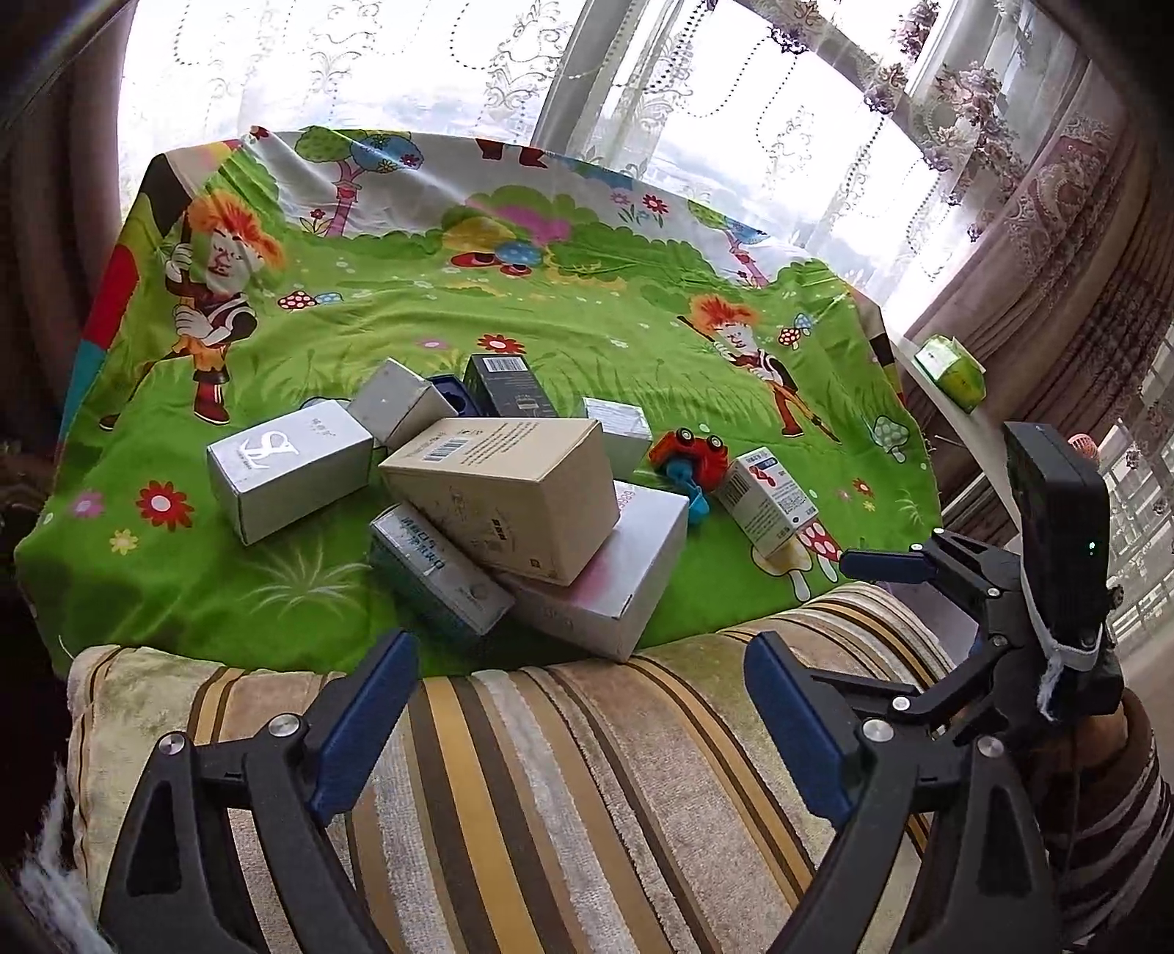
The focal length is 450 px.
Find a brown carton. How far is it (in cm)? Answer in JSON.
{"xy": [519, 492], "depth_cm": 16.0}
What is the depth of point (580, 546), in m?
0.18
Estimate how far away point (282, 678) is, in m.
0.13
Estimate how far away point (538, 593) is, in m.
0.19
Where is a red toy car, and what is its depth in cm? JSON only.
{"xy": [706, 455], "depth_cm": 31.1}
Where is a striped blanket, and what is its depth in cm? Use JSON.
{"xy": [577, 806], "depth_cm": 11.2}
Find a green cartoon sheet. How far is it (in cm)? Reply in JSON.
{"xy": [323, 253], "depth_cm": 35.6}
